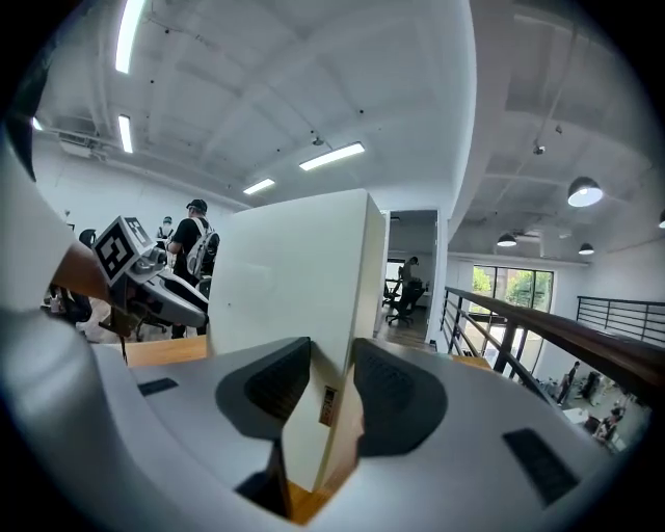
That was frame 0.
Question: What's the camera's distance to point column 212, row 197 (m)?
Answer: 3.94 metres.

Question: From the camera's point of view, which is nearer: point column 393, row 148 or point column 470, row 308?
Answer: Point column 393, row 148.

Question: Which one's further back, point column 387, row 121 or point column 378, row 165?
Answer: Point column 378, row 165.

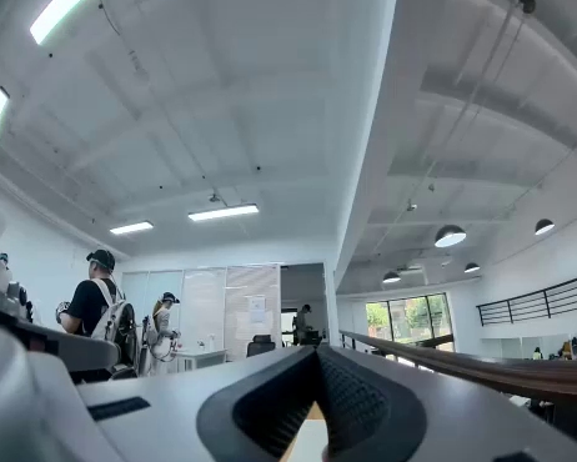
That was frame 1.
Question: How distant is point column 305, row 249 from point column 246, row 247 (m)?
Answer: 1.25 metres.

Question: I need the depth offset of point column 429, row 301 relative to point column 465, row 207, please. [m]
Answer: 2.15 metres.

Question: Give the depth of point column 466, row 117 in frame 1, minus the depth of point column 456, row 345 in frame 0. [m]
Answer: 0.60 metres.

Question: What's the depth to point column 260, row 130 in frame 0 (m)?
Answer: 2.50 metres.

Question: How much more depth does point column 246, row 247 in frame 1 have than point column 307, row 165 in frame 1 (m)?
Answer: 0.78 metres.

